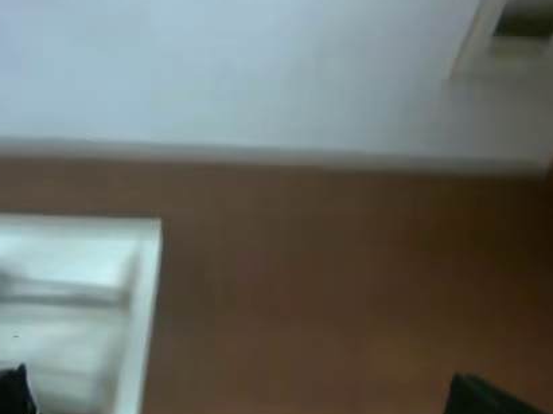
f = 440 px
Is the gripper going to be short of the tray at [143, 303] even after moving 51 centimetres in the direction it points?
No

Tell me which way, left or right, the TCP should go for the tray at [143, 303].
The tray at [143, 303]? left.

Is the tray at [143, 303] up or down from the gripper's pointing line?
It's down in the gripper's frame.

